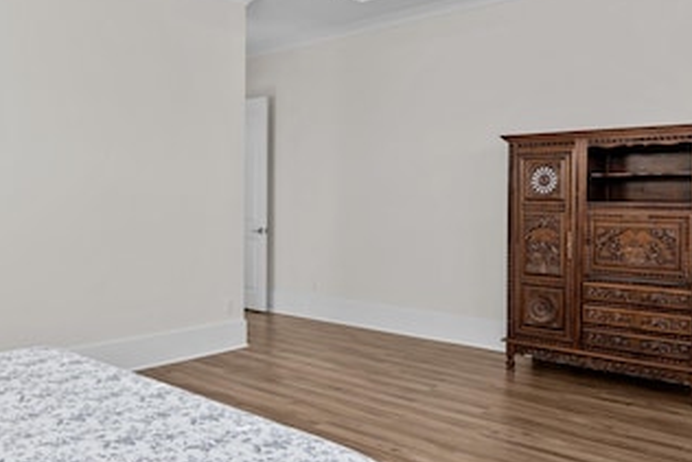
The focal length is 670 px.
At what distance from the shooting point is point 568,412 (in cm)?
410

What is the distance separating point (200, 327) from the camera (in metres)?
5.17

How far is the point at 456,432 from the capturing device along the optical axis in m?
3.71

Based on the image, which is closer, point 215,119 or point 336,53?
point 215,119

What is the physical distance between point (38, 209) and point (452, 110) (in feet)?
11.4

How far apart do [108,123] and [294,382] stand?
2192 millimetres

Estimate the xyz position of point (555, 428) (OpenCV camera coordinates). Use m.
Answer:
(1.11, 1.05, 3.83)

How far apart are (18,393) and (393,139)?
4529 mm

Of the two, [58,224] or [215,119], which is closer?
[58,224]

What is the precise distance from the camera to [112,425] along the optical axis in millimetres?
1932

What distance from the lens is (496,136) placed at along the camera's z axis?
5613mm

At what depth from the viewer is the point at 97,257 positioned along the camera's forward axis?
4454mm

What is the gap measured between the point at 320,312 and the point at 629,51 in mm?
3619

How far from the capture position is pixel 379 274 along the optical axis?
6361 mm

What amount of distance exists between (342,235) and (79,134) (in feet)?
9.79

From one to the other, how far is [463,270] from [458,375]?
1.20 meters

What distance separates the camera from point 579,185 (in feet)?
15.5

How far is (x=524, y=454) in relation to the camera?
343 cm

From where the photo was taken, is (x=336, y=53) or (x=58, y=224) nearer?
(x=58, y=224)

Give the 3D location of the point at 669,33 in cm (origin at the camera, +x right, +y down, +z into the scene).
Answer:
(222, -139, 483)

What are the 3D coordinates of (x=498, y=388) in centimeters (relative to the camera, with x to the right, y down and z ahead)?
(96, 101, 455)

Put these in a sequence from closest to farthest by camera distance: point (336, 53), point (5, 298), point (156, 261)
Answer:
point (5, 298) → point (156, 261) → point (336, 53)

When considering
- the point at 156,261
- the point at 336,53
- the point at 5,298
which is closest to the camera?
the point at 5,298
